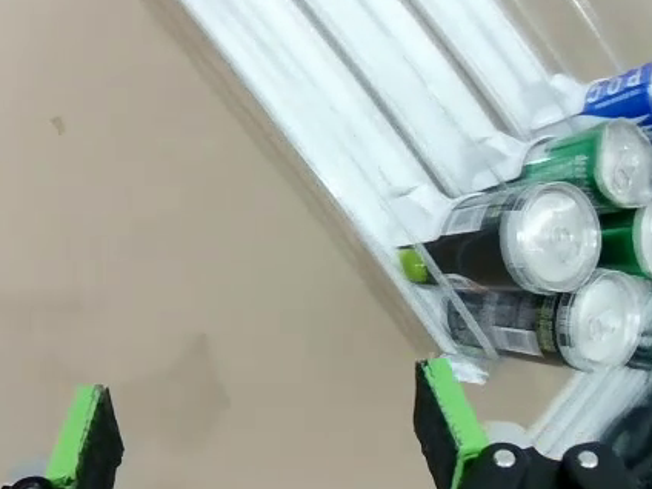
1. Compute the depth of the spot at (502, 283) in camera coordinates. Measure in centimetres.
27.6 centimetres
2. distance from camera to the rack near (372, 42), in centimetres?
38.3 centimetres
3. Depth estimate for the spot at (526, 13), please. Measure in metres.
0.440 metres
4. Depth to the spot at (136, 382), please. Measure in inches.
13.1 inches
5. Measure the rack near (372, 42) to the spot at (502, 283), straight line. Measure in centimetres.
20.5 centimetres
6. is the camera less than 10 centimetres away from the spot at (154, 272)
no
